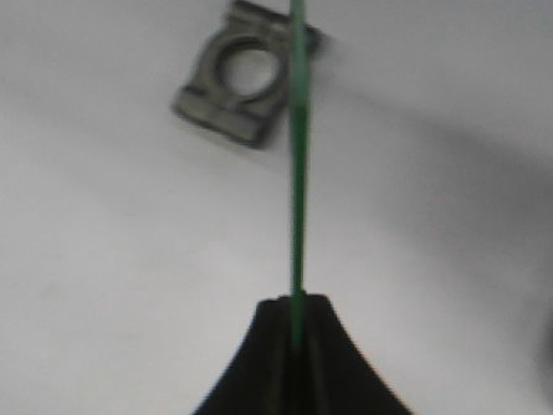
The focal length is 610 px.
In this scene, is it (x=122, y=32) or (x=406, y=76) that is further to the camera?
(x=122, y=32)

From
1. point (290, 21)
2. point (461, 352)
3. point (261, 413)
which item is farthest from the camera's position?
point (290, 21)

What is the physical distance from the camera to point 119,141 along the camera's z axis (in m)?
0.246

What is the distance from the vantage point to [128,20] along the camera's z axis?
25.6 cm

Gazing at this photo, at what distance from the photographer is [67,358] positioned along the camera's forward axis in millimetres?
232

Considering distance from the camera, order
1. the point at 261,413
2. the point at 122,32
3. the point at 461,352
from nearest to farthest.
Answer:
the point at 261,413, the point at 461,352, the point at 122,32

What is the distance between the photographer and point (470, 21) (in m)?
0.235

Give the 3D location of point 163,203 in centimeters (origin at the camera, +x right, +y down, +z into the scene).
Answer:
(-4.4, -0.2, 23.8)

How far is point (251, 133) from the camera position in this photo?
227mm

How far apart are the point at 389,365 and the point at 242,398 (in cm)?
14.4

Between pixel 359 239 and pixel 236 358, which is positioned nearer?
pixel 236 358

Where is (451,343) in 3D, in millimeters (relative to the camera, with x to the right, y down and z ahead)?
(61, 47, 214)

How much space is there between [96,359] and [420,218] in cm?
13.0

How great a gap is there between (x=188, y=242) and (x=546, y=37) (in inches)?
6.22

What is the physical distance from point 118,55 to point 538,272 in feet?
0.605

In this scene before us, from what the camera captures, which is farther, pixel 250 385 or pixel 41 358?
pixel 41 358

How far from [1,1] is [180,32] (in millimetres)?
83

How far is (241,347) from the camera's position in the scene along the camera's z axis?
3.80 inches

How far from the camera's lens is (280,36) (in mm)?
233

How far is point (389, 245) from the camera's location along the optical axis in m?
0.223

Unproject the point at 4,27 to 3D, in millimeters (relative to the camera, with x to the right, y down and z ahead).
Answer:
(-117, -78, 264)

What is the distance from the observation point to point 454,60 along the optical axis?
23.3cm

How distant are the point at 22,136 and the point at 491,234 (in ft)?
0.619
